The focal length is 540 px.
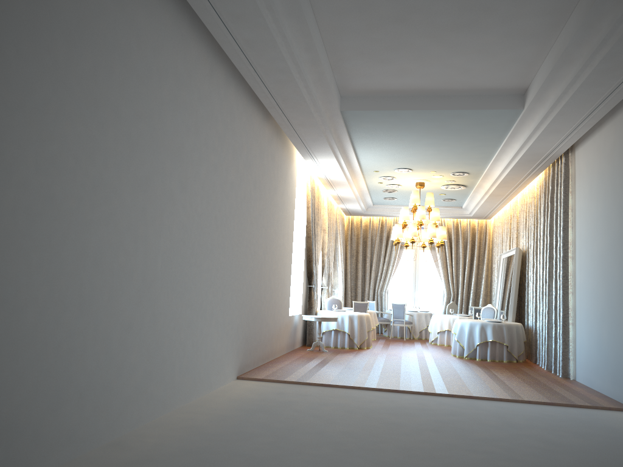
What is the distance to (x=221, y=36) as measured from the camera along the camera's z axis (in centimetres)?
599

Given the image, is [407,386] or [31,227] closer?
[31,227]

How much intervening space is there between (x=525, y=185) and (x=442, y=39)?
6982mm

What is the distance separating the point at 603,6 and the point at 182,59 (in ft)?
14.1

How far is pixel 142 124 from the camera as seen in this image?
16.1 ft

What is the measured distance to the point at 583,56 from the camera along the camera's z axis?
20.7ft

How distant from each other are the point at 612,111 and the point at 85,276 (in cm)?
773

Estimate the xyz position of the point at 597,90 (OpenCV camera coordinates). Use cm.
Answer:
(368, -184, 694)

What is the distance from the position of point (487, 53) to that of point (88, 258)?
5.65 metres

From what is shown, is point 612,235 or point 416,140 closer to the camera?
point 612,235

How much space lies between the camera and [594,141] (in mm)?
8876

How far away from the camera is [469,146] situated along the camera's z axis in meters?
10.7

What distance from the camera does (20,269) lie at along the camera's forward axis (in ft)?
11.2

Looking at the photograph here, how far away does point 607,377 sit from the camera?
7.96 metres

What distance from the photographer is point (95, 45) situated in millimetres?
4147

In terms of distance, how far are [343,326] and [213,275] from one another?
258 inches

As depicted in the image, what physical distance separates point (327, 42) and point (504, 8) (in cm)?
221

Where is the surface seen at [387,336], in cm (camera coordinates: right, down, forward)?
(242, 330, 1726)

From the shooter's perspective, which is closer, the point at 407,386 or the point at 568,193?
the point at 407,386

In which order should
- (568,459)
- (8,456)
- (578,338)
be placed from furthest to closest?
(578,338) > (568,459) > (8,456)

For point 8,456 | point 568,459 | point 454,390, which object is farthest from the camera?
point 454,390

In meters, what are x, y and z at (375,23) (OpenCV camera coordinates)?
(0.77, -2.54, 6.51)

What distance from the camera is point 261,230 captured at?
29.7 ft
